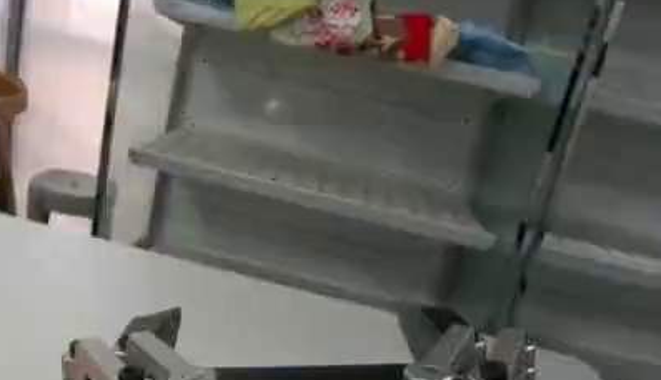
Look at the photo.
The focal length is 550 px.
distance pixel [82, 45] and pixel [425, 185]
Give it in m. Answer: 1.26 m
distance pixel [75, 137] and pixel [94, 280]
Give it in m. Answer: 1.58 m
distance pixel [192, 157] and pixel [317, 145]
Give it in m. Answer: 0.41 m
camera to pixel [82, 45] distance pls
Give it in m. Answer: 1.86 m
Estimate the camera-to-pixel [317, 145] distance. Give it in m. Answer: 1.65 m
